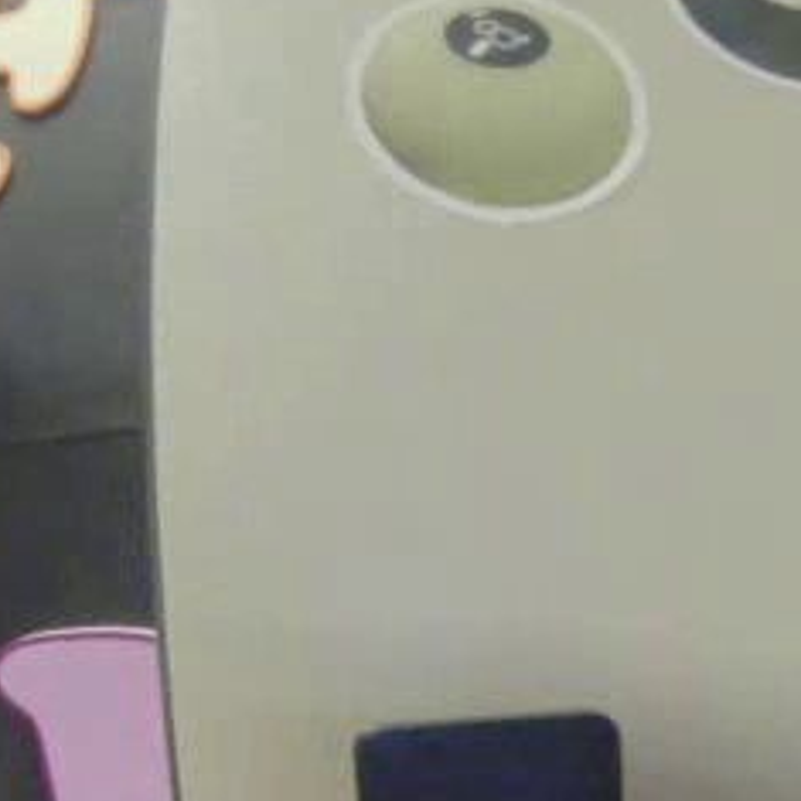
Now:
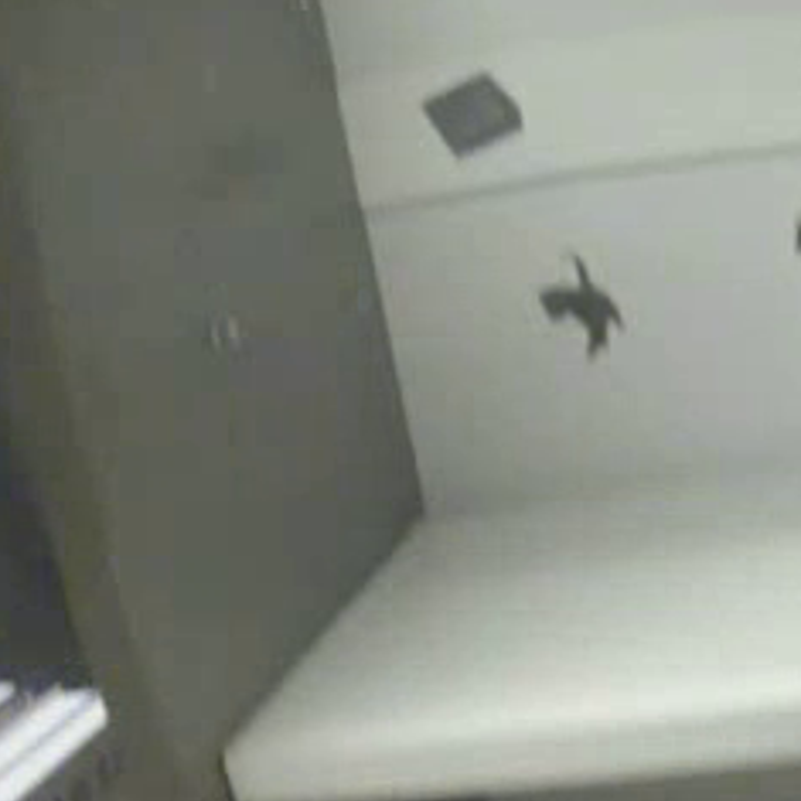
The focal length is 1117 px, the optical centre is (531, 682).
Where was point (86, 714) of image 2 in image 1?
out of view
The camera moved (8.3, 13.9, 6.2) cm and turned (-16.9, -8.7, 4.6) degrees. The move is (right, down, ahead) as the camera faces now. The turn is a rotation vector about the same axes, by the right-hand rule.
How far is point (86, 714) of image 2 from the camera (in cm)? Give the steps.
In image 1: out of view, so can't triangulate
Depth by eye ≈ 51.0 cm
